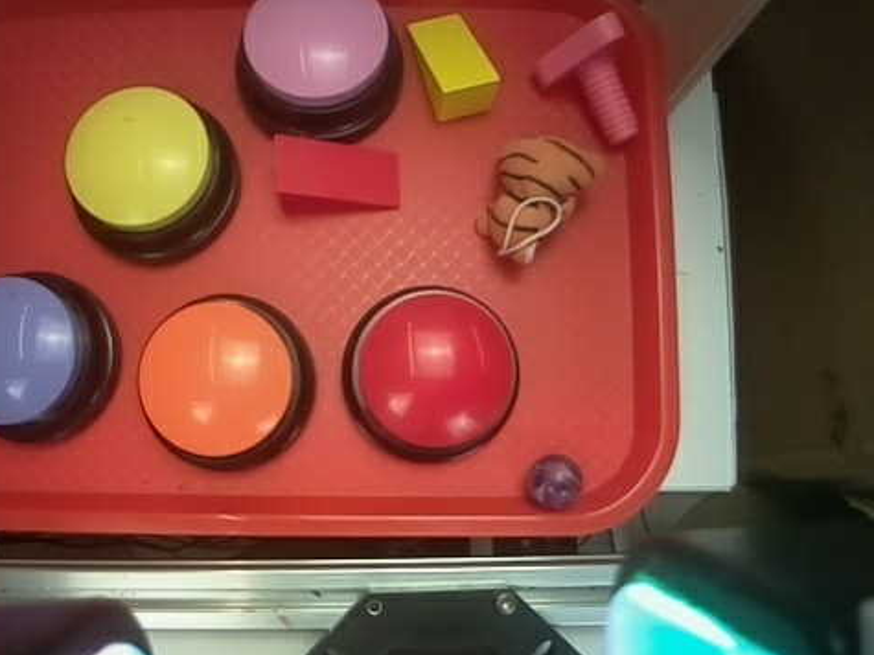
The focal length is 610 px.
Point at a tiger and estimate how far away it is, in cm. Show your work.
Pixel: (534, 190)
Endpoints: (491, 243), (568, 142)
Size in pixels = √((568 − 491)² + (243 − 142)²) = 127 px
True size ≈ 5.9 cm
Depth = focal length × true size / size in pixels = 610 × 5.9 / 127 = 28.3 cm
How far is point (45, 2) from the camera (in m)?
0.312
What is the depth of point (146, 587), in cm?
30.9
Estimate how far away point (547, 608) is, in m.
0.303
